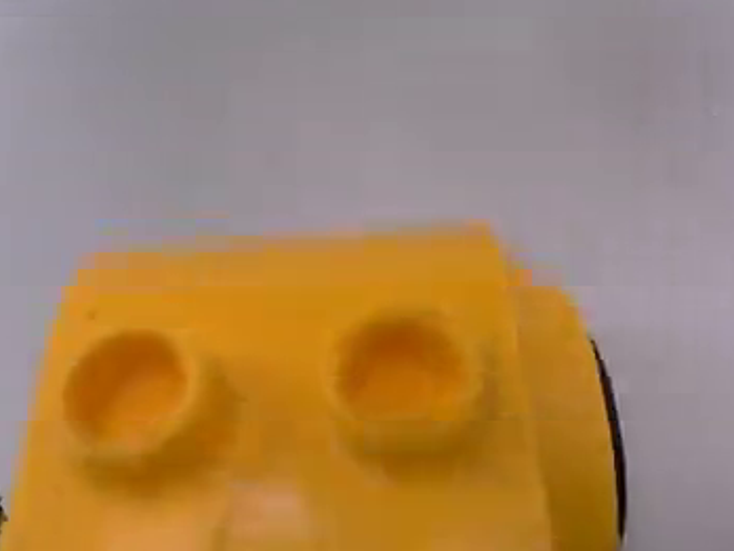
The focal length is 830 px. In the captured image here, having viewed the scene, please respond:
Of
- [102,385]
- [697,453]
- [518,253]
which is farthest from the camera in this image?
[518,253]

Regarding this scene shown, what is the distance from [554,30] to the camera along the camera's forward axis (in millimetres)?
161

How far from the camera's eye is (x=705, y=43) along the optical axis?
0.155 m

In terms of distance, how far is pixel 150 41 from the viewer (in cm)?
17.0

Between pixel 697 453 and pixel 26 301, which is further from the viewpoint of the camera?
pixel 26 301

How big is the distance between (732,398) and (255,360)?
2.96 inches

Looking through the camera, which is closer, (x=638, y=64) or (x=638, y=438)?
(x=638, y=438)

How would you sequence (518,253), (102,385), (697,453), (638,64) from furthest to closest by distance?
(638,64), (518,253), (697,453), (102,385)

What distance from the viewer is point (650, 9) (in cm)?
16.2

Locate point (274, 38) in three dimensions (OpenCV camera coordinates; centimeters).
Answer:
(-1.9, -4.8, 16.6)

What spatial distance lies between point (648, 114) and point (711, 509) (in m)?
0.072

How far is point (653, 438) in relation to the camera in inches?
4.34

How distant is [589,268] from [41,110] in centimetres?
10.7

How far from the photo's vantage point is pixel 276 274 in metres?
0.073

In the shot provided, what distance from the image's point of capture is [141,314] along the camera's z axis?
70mm

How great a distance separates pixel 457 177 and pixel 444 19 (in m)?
0.043

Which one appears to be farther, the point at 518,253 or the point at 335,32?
the point at 335,32

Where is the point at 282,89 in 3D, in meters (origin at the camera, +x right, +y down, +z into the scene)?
(-0.016, -0.036, 0.157)

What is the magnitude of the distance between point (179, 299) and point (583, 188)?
0.280 feet

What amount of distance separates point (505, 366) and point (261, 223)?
79 millimetres

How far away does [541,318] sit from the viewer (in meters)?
0.082

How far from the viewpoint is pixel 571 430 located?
3.11 inches

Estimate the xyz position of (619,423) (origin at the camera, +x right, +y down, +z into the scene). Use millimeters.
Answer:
(34, 20, 112)
